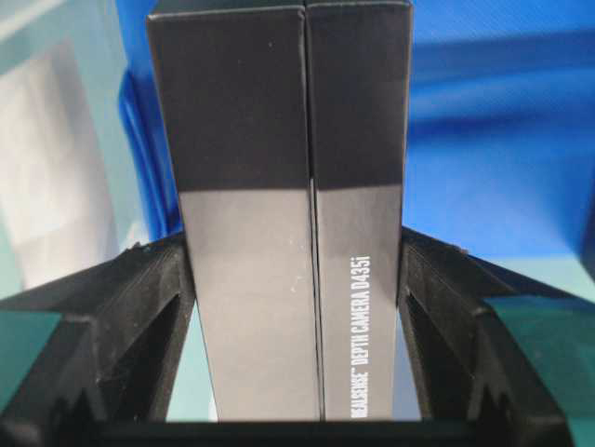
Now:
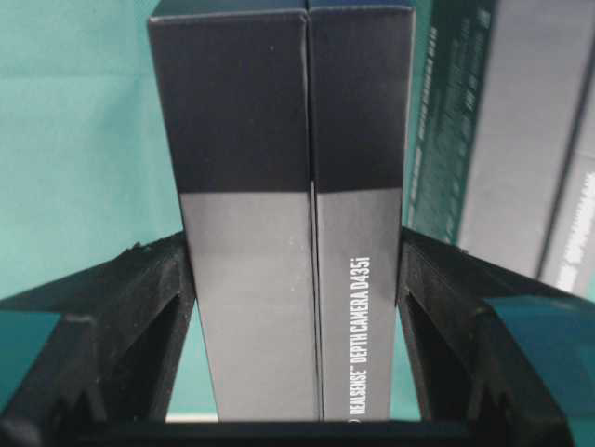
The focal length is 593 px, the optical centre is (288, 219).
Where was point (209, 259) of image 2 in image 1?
moved
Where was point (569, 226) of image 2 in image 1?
out of view
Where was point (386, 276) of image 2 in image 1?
moved
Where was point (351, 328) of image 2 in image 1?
moved
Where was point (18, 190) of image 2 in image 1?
out of view
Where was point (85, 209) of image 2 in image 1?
out of view
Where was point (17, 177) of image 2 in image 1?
out of view
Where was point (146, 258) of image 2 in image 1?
on the gripper
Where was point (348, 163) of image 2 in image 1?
moved
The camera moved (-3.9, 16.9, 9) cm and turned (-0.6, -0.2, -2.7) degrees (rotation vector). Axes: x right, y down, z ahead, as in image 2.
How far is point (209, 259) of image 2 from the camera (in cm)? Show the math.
In image 1: it moved, so can't triangulate
Estimated depth ≈ 14.3 cm
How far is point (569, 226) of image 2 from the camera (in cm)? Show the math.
In image 1: out of view, so can't triangulate
Estimated depth ≈ 21.4 cm
